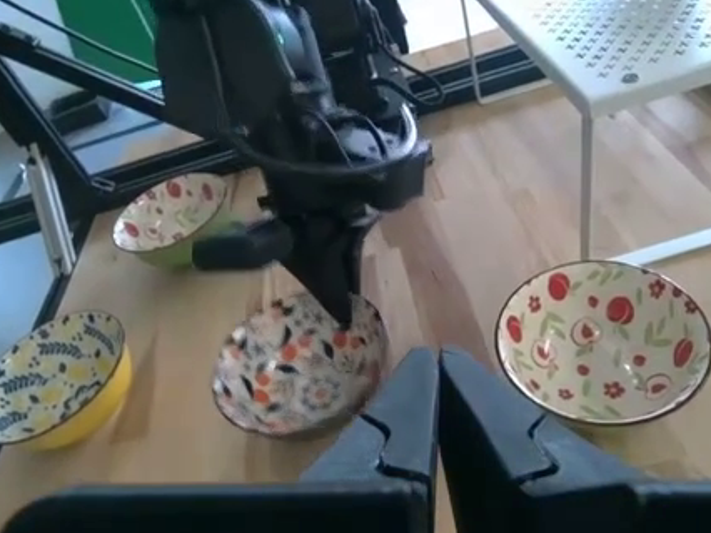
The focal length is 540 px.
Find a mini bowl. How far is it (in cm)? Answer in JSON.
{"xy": [299, 366], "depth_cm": 41.0}
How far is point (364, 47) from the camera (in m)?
0.61
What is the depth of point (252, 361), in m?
0.40
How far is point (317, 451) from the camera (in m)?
0.37
